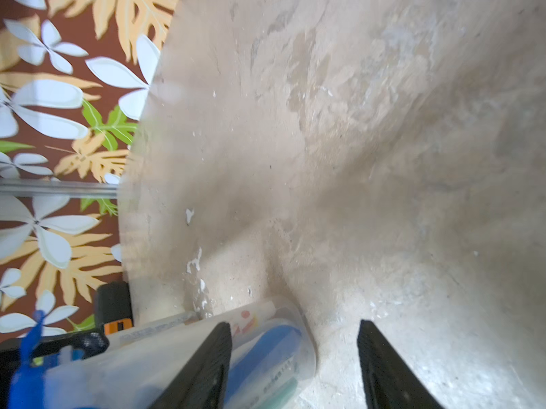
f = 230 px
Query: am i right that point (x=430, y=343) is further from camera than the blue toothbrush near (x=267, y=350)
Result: no
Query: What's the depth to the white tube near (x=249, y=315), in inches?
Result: Close to 6.6 inches.
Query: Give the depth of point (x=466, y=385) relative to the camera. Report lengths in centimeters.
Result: Around 10.2 centimeters.
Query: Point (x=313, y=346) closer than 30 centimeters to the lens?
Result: yes
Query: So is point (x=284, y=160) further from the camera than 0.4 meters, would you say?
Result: no
